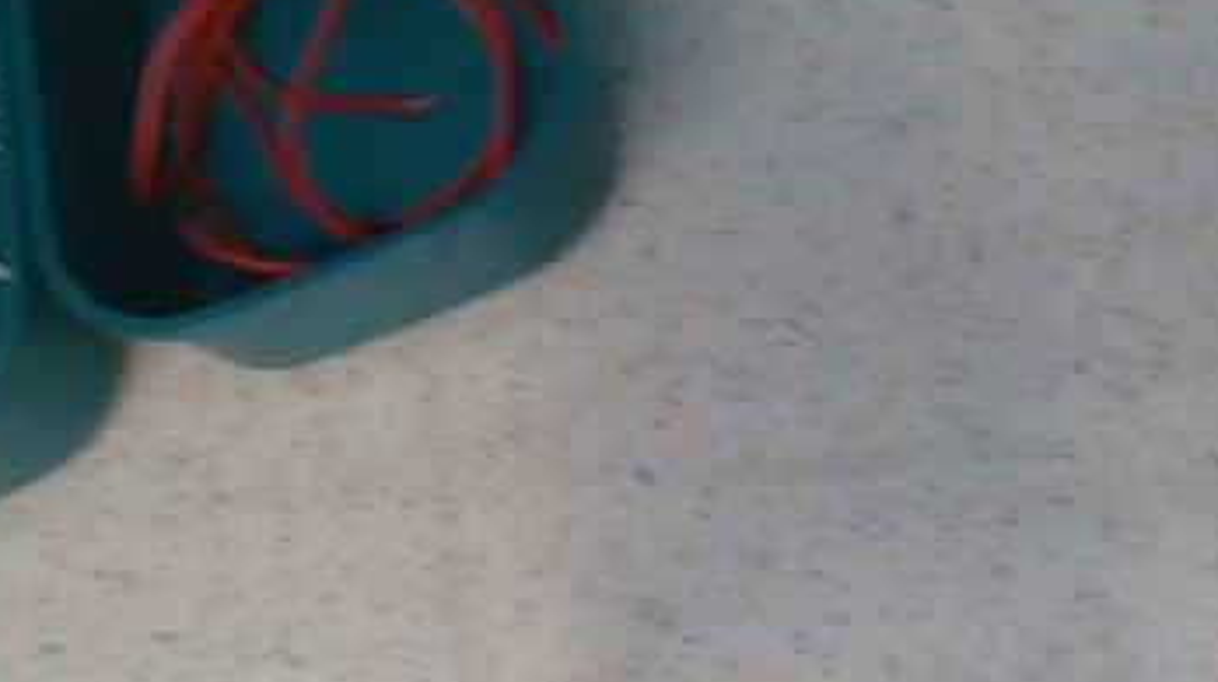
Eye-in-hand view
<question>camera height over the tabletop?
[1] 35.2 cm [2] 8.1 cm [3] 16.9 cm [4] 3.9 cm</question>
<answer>[1] 35.2 cm</answer>
